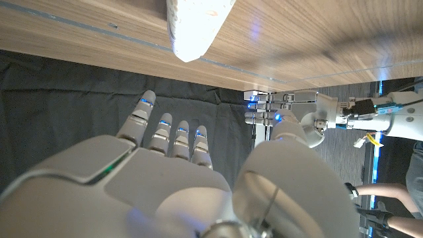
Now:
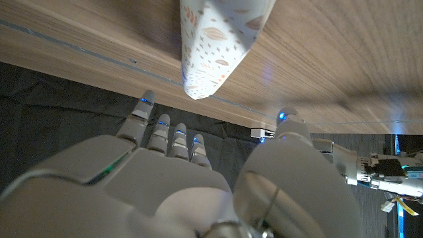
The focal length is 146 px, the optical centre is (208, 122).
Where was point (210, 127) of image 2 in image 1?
[203, 95]
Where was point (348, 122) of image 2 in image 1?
[337, 73]
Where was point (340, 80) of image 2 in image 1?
[331, 26]
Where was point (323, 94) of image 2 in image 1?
[313, 45]
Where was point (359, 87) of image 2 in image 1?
[349, 32]
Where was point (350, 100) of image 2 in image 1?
[339, 49]
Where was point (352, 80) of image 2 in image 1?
[342, 25]
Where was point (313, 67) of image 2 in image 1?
[304, 13]
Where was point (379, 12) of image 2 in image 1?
out of view
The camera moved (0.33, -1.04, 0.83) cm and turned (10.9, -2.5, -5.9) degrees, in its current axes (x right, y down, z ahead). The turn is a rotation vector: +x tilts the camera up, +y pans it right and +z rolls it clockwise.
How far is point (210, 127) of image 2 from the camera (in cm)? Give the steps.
Match in image 1: (203, 95)
Lens distortion: small
With the camera's turn undone = (203, 95) rotated by (-10.9, 2.5, 5.9) degrees = (211, 123)
Parallax in y = 123 − 127 = -4 px, too small to triangulate
Depth by eye ≈ 77.5 cm
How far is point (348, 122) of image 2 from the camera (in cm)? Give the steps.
Match in image 1: (337, 73)
Lens distortion: small
With the camera's turn undone = (337, 73) rotated by (-10.9, 2.5, 5.9) degrees = (347, 115)
Parallax in y = 115 − 122 = -7 px, too small to triangulate
Depth by eye ≈ 42.2 cm
